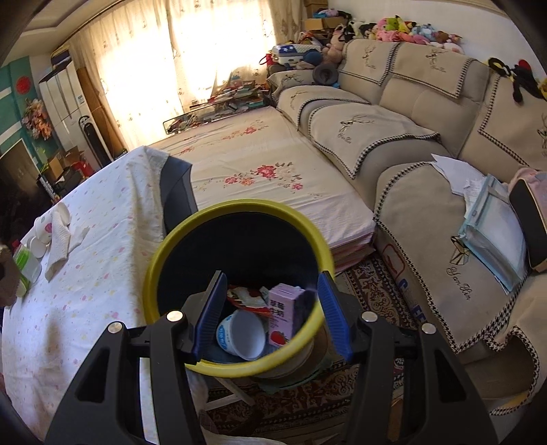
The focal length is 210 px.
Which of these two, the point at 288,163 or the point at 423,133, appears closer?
the point at 423,133

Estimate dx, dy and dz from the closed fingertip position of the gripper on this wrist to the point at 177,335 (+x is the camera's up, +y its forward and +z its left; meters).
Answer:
(-0.006, -0.063, 0.037)

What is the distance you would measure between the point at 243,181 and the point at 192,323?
1.16m

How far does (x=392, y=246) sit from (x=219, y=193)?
91.2 cm

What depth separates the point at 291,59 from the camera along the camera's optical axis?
1.63 m

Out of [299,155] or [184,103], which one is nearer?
[299,155]

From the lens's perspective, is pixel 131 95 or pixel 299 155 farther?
pixel 131 95

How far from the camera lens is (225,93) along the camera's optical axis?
2.14m

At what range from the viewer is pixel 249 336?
1.077ft

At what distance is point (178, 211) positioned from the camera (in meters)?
0.53

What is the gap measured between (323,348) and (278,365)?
1.145 feet

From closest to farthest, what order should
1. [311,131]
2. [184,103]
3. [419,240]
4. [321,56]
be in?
1. [419,240]
2. [311,131]
3. [321,56]
4. [184,103]

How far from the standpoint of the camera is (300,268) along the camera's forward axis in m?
0.31

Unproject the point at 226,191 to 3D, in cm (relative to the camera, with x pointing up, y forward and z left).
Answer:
(18.2, 114.1, 25.0)

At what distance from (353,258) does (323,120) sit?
0.76 meters

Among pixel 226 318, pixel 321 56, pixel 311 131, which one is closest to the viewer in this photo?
pixel 226 318

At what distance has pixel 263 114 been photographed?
1982 millimetres

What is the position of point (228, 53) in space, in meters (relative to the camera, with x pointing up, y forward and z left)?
(2.098, 1.908, 0.527)

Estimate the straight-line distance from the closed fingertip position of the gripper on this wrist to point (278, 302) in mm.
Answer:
216

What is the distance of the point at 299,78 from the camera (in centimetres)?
161.0

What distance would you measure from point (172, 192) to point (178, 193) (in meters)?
0.02

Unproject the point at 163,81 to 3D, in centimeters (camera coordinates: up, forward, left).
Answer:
(179.5, 194.5, 135.8)

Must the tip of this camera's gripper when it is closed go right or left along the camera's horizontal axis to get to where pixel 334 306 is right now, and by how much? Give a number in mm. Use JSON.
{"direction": "right", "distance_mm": 27}

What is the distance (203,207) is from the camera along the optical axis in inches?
42.27

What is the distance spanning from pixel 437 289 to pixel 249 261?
1.780 feet

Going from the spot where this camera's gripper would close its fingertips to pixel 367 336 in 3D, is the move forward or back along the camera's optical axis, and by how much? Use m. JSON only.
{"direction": "back", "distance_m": 0.063}

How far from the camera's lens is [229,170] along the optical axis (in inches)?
51.05
